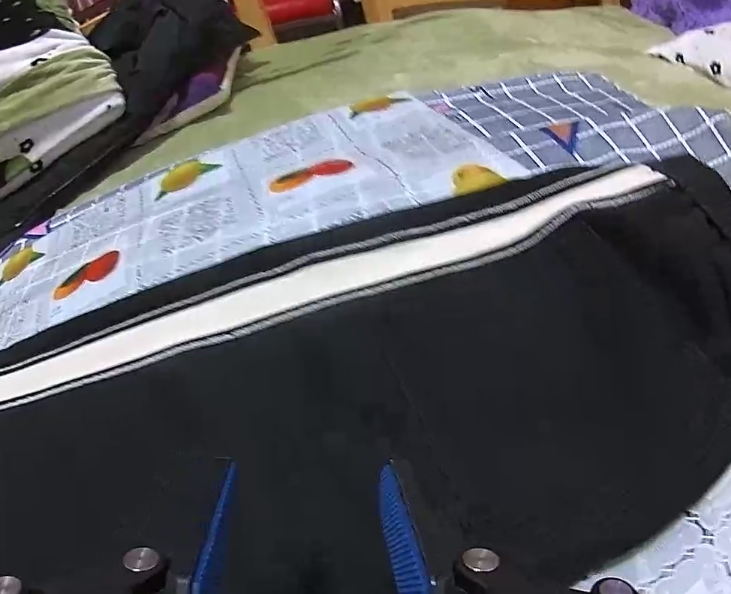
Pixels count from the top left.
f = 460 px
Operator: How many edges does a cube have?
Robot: Twelve edges
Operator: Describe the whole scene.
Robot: A black garment with a white stripe lies in front of a two-fingered gripper with blue tips. Under and behind it are a fruit-print cloth and a grey checked cloth, spread over a green surface. More fabrics are piled at the upper left, and something purple is at the upper right.
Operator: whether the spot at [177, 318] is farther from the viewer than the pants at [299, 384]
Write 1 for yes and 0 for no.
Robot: 1
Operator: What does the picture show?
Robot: It shows a gripper in front of a black garment with a white stripe, laid out on patterned cloths.
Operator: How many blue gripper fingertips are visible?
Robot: There are two blue gripper fingertips.
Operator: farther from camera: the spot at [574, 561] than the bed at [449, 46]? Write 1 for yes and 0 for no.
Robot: 0
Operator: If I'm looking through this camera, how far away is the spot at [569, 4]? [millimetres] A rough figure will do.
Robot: Approx. 966 millimeters
